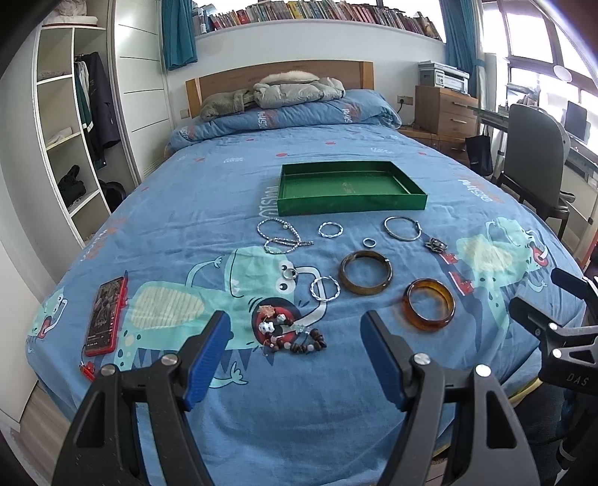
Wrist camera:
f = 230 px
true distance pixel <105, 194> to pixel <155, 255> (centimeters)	122
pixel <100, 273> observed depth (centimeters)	36
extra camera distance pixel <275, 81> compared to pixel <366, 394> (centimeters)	104
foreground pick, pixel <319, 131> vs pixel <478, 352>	pixel <478, 352>
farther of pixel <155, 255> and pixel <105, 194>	pixel <105, 194>
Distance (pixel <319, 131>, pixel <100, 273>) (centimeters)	116
